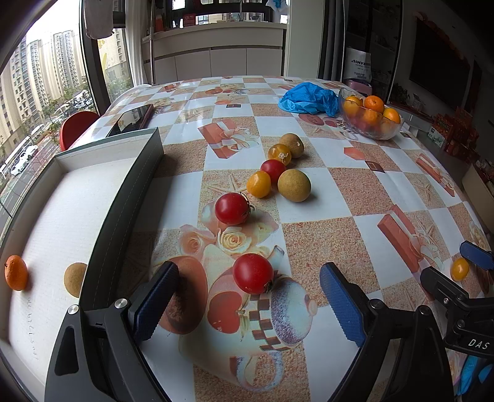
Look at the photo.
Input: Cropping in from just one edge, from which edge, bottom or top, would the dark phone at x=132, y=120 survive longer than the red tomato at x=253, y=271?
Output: bottom
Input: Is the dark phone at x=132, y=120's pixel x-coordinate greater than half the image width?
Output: no
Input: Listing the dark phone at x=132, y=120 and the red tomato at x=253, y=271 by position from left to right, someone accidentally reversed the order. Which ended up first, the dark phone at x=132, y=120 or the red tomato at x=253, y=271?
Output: the red tomato
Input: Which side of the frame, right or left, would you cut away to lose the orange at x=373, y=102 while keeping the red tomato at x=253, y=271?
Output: right
